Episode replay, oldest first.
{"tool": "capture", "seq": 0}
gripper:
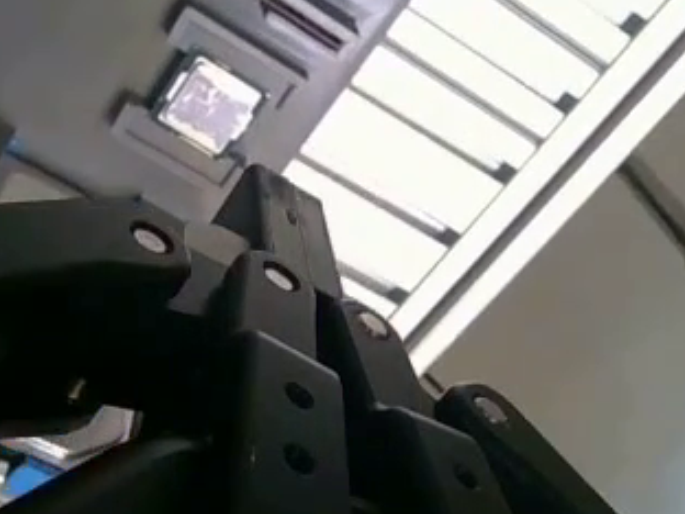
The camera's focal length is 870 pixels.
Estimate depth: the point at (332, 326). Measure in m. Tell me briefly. Looks like 0.122 metres.
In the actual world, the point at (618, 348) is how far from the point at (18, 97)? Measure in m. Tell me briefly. Close to 1.293 metres.
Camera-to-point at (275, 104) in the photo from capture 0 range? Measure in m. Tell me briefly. Close to 0.351 metres.
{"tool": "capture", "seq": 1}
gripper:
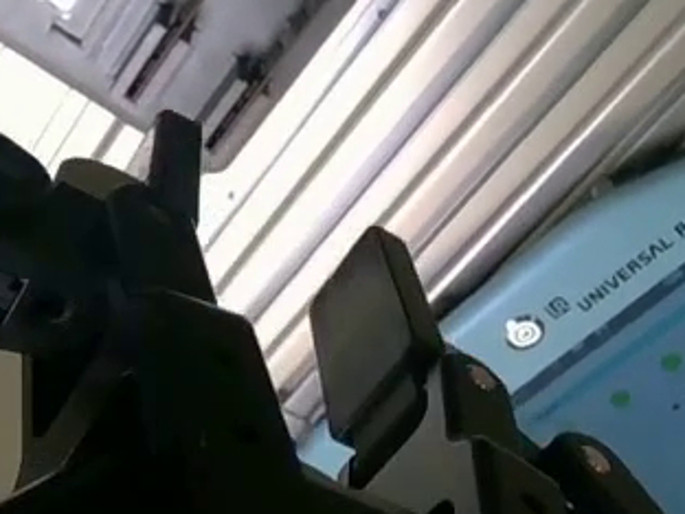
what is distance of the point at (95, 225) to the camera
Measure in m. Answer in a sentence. The point at (95, 225) sits about 0.107 metres away.
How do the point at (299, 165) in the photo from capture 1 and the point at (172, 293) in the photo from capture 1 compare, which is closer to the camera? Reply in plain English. The point at (172, 293) in the photo from capture 1, by the look of it.
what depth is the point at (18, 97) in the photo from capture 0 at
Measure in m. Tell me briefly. 0.346 metres.
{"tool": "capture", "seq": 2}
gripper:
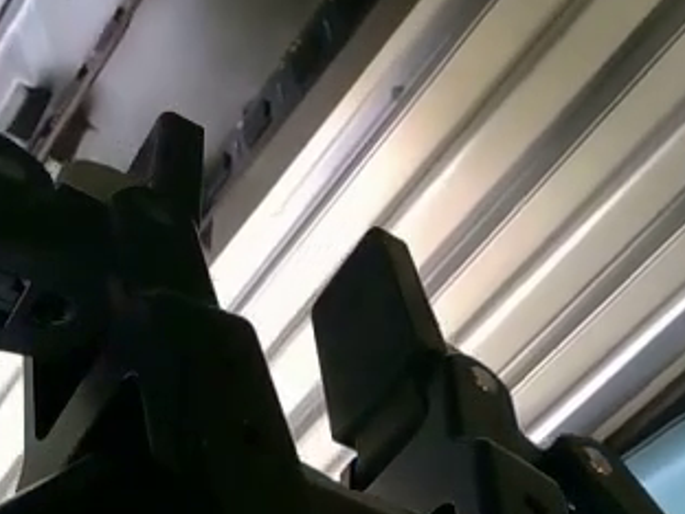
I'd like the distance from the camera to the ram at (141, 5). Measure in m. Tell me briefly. Somewhere near 0.179 metres.
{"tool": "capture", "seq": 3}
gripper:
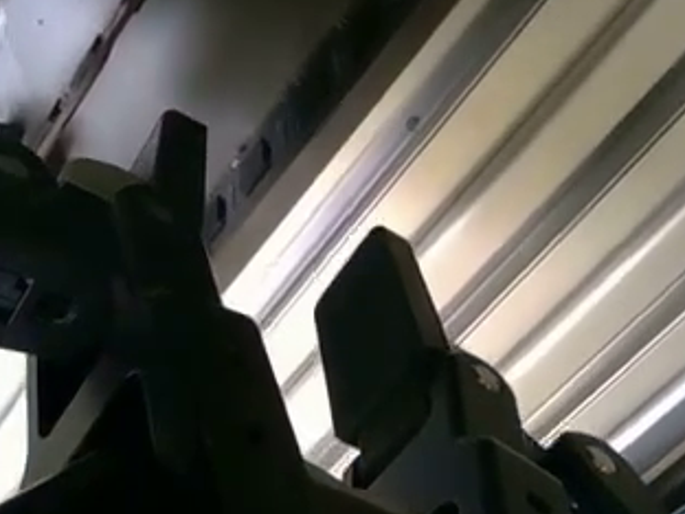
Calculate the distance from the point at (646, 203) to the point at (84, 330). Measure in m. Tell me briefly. Close to 0.137 metres.
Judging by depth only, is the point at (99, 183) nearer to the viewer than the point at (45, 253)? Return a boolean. False
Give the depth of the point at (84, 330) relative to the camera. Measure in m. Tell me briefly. Roughly 0.103 metres.
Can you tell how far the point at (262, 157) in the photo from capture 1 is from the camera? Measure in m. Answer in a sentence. The point at (262, 157) in the photo from capture 1 sits about 0.365 metres away.
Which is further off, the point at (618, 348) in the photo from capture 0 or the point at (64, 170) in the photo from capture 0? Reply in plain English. The point at (618, 348) in the photo from capture 0, I'd say.
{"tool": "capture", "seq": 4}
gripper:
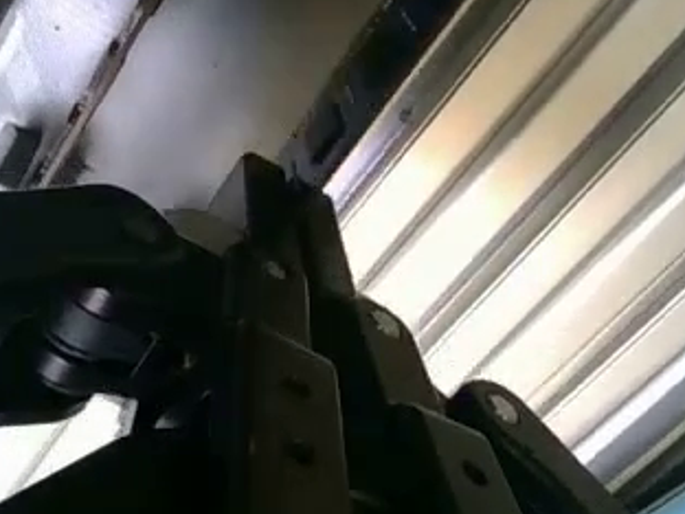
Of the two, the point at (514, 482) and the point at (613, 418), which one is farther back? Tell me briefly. The point at (613, 418), by depth.
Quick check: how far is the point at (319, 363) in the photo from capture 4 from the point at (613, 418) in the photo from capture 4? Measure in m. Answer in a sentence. The distance is about 0.161 metres.
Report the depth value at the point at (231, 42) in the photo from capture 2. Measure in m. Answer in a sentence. Its depth is about 0.185 metres.
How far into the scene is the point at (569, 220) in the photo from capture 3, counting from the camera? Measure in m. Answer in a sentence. It's about 0.199 metres away.
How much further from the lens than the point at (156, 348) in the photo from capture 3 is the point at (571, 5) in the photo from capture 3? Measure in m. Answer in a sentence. The point at (571, 5) in the photo from capture 3 is farther by 0.086 metres.
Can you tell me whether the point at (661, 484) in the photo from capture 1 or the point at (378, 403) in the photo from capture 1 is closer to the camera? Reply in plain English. Going with the point at (378, 403) in the photo from capture 1.
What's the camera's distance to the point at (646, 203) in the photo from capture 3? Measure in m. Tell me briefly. 0.198 metres from the camera.
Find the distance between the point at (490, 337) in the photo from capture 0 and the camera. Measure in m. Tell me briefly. Roughly 1.450 metres.
